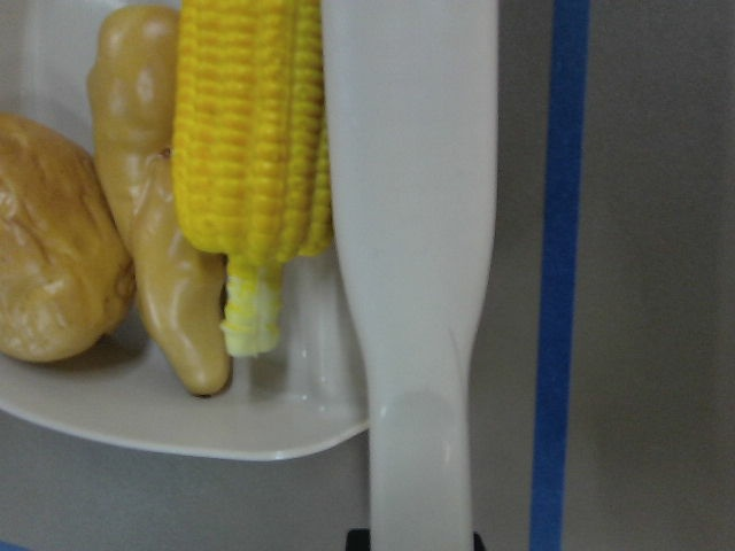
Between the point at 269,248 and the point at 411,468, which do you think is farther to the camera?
the point at 269,248

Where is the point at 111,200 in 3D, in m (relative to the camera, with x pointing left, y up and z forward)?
(0.082, 0.024, 0.170)

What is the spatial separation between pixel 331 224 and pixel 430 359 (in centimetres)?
5.1

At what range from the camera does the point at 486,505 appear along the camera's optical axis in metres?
0.182

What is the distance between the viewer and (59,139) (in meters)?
0.177

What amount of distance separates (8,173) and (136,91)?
0.047 meters

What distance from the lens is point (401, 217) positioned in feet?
0.400

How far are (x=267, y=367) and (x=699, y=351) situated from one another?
14.3cm

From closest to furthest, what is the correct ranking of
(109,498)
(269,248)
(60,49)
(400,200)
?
(400,200), (269,248), (60,49), (109,498)

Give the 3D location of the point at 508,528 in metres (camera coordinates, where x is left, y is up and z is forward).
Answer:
(-0.047, -0.086, 0.180)

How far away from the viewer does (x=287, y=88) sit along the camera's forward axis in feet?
0.458

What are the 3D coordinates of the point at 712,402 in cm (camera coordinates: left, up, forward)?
(-10.0, -3.8, 15.5)

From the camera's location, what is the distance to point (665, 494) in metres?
0.162

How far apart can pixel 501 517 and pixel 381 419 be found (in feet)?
0.276

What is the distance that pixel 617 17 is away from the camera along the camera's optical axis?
15.2cm

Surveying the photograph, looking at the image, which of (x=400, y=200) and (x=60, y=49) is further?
(x=60, y=49)

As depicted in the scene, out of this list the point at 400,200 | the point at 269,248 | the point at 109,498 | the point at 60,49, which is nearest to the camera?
the point at 400,200

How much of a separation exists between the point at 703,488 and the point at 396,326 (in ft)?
0.369

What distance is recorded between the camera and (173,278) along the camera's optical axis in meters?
0.166

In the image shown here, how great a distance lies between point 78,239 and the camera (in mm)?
166

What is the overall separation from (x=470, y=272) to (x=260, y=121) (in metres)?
0.068

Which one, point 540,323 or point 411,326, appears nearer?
point 411,326

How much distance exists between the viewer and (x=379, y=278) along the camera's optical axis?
0.123 meters
